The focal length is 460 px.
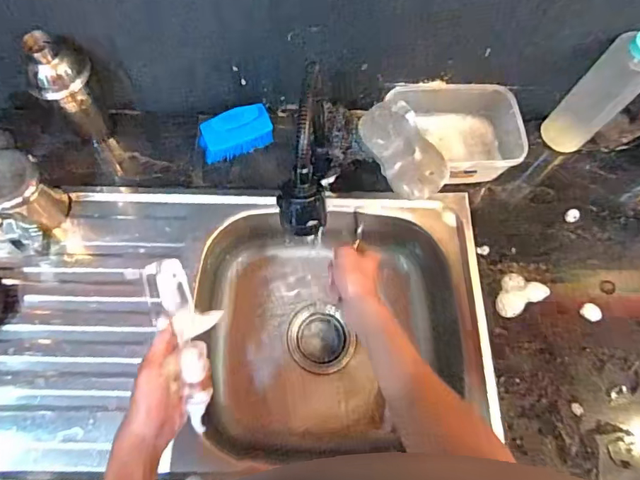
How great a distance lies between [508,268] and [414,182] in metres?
0.207

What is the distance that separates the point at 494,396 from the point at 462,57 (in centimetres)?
47.0

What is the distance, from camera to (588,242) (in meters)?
0.723

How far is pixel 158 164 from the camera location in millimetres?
718

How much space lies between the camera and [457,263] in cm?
68.8

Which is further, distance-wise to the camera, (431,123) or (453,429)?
(431,123)

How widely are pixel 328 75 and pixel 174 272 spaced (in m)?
0.381

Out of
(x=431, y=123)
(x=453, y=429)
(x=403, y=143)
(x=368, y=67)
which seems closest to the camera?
(x=453, y=429)

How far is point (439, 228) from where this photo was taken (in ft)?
2.324

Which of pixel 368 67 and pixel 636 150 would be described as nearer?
pixel 368 67

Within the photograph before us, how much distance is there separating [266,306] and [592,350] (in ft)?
1.551

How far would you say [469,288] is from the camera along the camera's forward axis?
67.9 centimetres

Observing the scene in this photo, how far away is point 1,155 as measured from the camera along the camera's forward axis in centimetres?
56.7

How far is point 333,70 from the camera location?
68.6 cm

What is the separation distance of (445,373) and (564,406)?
0.150 metres

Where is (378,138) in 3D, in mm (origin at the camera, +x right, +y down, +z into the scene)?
(79, -140, 624)

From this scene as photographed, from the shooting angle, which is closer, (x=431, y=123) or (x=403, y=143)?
(x=403, y=143)

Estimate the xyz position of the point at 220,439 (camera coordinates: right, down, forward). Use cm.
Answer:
(-14.4, 28.3, 69.1)

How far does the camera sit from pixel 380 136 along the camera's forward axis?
62.3 cm

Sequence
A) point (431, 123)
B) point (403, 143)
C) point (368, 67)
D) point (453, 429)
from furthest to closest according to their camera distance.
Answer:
1. point (431, 123)
2. point (368, 67)
3. point (403, 143)
4. point (453, 429)

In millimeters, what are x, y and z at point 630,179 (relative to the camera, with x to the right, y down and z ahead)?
(511, -103, 781)

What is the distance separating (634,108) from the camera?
73.0 cm

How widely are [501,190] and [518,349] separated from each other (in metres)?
0.241
